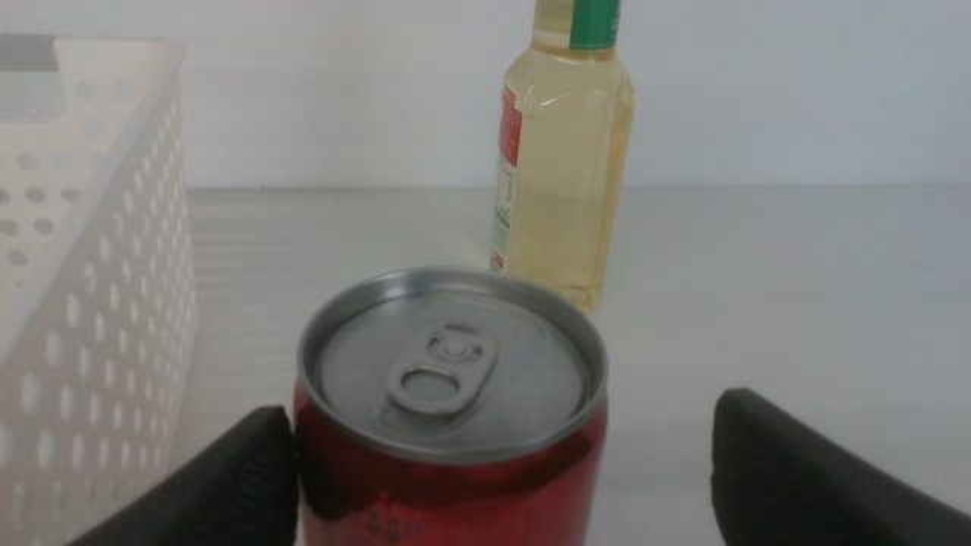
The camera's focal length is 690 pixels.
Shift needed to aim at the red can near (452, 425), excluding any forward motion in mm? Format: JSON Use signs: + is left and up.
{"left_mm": 9, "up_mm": 12}
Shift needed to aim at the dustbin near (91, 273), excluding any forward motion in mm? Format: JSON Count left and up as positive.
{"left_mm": 105, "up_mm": 8}
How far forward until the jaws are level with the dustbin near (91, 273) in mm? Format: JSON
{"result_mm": 65}
